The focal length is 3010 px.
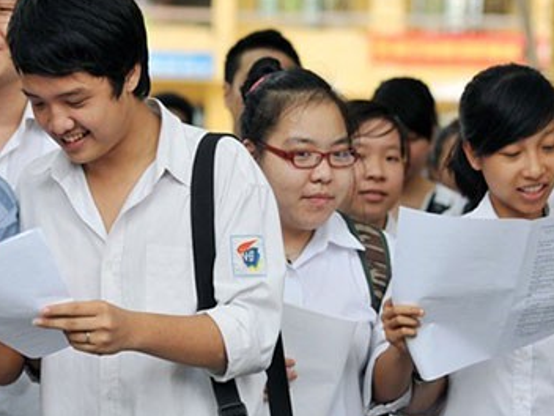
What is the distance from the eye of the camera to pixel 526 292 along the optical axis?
6425 millimetres

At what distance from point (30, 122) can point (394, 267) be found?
1.44 metres

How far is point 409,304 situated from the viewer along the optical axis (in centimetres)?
647

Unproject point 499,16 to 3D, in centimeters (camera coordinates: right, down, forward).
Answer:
(418, -359, 5665)

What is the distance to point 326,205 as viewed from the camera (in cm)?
718

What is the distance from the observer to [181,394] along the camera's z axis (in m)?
5.93

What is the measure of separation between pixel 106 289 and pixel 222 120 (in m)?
47.8

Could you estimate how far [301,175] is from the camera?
717 centimetres

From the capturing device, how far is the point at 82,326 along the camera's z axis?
5346 mm

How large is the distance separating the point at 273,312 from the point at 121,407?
1.16 feet

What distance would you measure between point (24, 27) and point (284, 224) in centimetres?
158

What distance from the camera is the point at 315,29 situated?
180 ft

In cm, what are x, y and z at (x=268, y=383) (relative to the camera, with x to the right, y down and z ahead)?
(-2, 37, 640)

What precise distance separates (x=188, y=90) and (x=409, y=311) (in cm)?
4840

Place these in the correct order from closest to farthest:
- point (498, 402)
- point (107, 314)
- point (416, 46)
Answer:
point (107, 314) < point (498, 402) < point (416, 46)

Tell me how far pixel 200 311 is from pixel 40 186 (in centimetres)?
58

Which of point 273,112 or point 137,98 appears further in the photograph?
point 273,112

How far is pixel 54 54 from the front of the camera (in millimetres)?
5766

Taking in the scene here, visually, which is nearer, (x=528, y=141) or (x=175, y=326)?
(x=175, y=326)

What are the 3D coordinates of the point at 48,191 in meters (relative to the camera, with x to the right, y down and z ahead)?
(-0.47, -0.03, 6.22)

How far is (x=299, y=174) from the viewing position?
7.18m

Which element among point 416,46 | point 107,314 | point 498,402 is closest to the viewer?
point 107,314
